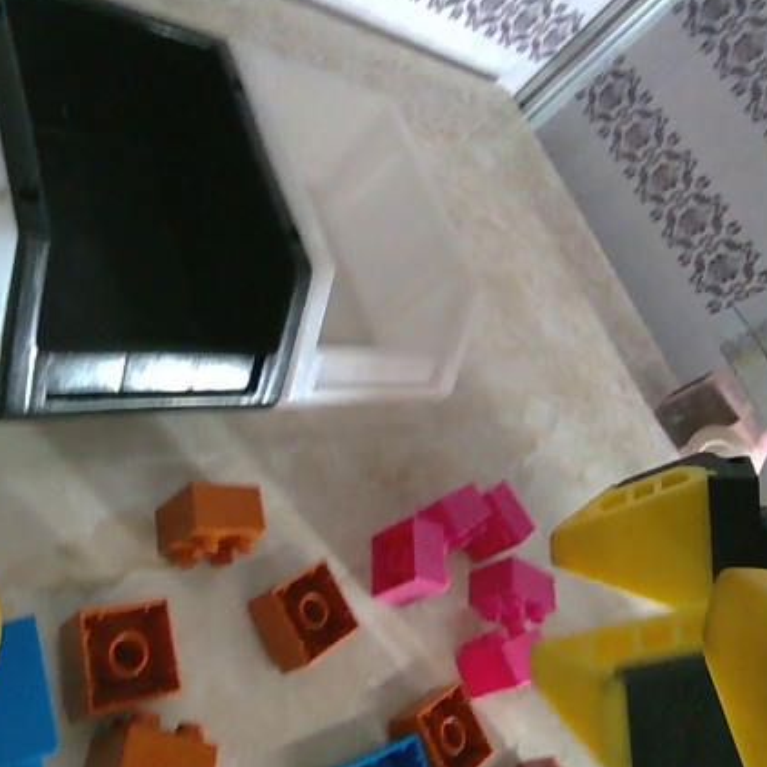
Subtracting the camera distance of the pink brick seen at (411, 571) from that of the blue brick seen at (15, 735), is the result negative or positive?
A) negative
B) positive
A
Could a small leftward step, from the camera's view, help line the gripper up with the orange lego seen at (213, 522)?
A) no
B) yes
B
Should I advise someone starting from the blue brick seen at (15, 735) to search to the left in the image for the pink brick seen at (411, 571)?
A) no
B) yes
A
